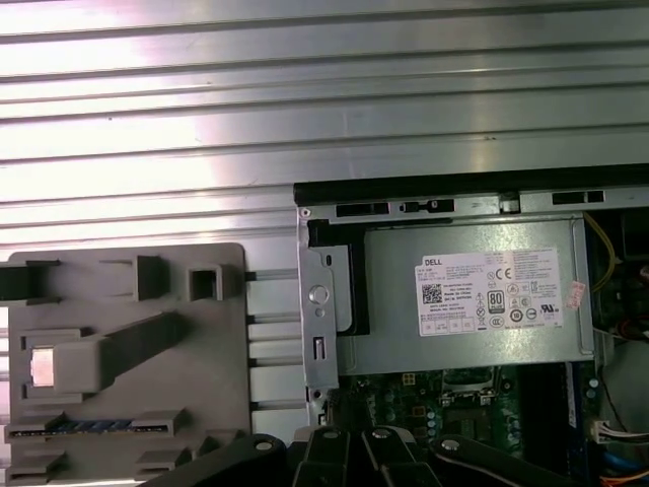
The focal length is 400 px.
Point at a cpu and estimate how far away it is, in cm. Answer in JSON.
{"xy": [44, 368], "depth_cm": 35.3}
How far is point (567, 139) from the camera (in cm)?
37.6
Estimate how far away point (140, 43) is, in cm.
38.2
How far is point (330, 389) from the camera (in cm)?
20.1
